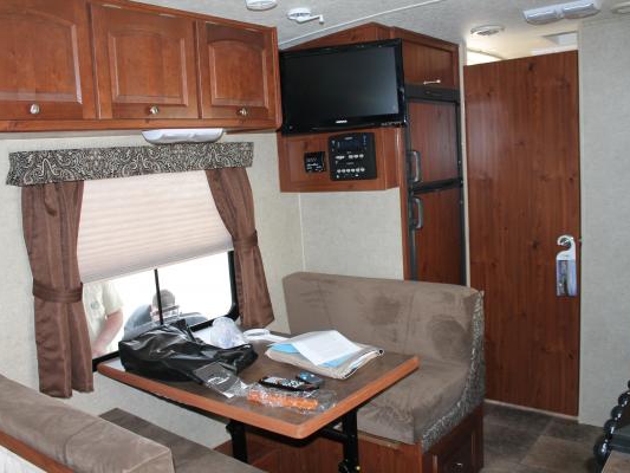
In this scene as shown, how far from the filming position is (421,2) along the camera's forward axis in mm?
2793

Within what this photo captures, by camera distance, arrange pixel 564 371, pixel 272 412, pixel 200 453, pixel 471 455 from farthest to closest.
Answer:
pixel 564 371
pixel 471 455
pixel 200 453
pixel 272 412

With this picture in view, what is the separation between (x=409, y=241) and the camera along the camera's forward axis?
11.5ft

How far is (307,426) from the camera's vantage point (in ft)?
6.62

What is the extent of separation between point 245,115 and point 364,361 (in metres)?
1.28

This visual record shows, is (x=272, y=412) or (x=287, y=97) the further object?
(x=287, y=97)

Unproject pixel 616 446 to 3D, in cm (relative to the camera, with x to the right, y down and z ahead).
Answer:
(76, 53, 155)

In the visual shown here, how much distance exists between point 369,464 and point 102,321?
1.48m

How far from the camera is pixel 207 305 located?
3.47m

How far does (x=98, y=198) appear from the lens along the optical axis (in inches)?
110

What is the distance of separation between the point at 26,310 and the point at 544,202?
296 centimetres

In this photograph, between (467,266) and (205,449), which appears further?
(467,266)

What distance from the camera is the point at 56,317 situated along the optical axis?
256 cm

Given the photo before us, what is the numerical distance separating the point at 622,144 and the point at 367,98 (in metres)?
1.47

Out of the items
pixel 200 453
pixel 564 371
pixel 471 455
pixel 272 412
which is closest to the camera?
pixel 272 412

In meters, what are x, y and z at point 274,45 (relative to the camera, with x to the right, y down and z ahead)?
(-0.20, -0.95, 3.03)

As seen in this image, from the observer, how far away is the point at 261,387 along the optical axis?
230cm

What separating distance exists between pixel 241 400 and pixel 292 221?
1760 millimetres

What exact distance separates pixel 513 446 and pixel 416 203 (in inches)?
60.3

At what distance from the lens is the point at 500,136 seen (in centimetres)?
392

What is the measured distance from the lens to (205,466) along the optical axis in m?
2.40

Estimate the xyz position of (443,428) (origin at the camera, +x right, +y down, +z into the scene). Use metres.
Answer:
(0.63, 0.93, 2.96)
